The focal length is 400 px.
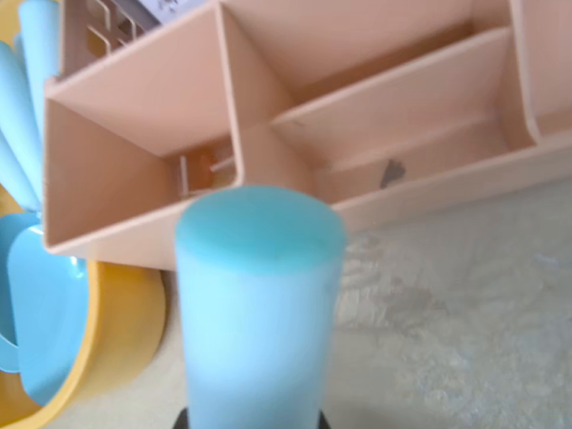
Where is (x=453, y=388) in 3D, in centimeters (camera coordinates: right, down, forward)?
(6.6, 6.6, 17.0)

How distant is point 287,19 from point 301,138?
41mm

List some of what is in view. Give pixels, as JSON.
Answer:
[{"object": "lone blue shovel", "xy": [255, 327]}]

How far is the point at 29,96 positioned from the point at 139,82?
0.375ft

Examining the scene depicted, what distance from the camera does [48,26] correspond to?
0.672 feet

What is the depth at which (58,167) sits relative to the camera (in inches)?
6.03

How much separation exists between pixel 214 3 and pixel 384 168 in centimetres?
9.4

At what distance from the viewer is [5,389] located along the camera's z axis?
0.778 feet

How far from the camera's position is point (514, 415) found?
0.161 m

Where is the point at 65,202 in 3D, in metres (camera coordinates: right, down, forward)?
(-0.088, -0.004, 0.152)

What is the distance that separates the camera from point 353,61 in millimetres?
176

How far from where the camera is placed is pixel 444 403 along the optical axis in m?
0.169

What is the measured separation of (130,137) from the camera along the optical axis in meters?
0.193

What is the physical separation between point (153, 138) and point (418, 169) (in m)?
0.126

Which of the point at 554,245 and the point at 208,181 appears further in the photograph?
the point at 208,181

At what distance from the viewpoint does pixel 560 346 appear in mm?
160

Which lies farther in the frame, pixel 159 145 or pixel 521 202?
pixel 159 145

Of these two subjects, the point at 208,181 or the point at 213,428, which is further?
the point at 208,181
